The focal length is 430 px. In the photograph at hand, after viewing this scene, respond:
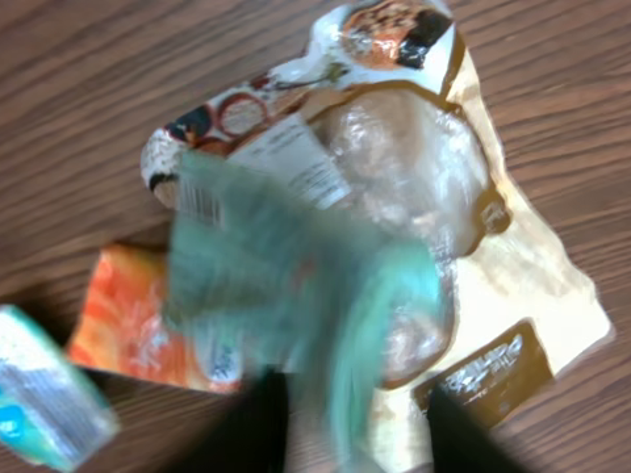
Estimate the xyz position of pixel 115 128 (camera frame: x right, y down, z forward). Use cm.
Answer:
(-9.1, -4.9, 20.2)

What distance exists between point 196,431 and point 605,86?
0.932 ft

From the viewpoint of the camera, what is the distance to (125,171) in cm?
20.6

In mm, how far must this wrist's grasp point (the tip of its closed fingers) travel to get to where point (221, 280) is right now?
86

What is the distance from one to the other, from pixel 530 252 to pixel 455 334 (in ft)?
0.184

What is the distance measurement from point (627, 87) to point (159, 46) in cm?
23.1

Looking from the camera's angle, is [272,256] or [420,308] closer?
[272,256]

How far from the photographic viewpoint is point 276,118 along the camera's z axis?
17.7 centimetres

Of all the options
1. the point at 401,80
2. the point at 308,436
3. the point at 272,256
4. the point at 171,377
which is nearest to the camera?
the point at 272,256

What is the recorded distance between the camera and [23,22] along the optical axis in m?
0.191

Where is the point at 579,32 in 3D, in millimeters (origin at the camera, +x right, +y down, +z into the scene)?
(131, -102, 200)

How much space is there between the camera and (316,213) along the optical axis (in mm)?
162

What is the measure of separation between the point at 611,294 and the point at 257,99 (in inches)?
8.73

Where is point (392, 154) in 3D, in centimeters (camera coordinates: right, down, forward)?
(3.3, -3.5, 17.9)

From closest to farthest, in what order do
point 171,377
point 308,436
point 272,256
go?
point 272,256 → point 171,377 → point 308,436

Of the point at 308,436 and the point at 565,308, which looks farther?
the point at 308,436

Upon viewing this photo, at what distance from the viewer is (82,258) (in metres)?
0.214

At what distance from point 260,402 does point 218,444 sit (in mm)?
14

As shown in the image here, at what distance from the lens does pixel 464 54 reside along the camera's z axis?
0.588 ft

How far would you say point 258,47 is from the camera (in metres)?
0.197

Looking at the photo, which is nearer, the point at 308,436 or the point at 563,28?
the point at 563,28

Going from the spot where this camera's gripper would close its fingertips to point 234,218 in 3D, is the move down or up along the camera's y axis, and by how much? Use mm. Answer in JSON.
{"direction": "up", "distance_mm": 41}

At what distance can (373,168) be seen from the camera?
0.179 meters

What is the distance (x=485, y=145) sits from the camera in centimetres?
19.5

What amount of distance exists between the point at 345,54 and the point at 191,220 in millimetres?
92

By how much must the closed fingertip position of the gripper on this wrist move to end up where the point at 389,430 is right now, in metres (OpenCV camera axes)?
(0.032, 0.070, 0.130)

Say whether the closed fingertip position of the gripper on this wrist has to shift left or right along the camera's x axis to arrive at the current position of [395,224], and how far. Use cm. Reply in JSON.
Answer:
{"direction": "right", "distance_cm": 2.8}
